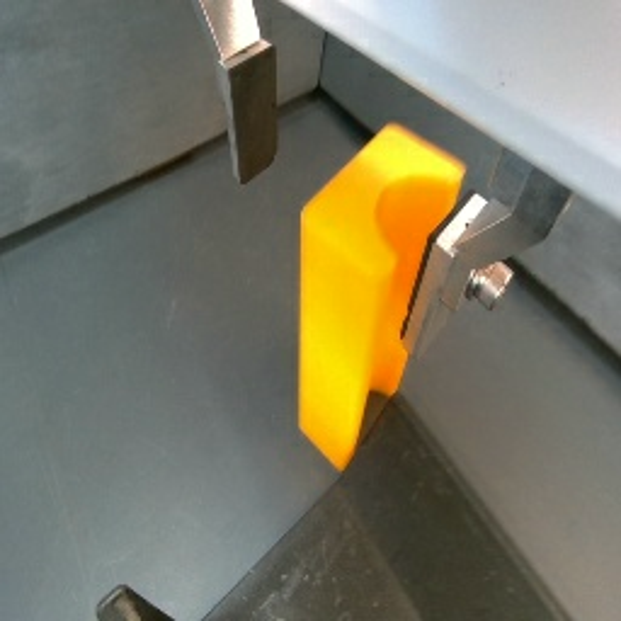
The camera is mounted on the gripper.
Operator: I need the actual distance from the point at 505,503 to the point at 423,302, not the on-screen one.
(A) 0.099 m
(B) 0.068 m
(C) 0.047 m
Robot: (A)
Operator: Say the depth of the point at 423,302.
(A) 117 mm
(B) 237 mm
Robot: (A)
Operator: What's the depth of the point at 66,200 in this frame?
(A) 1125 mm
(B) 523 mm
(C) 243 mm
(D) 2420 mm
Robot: (C)
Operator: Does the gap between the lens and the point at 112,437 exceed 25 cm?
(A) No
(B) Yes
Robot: (A)
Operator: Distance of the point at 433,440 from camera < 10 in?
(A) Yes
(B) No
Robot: (A)
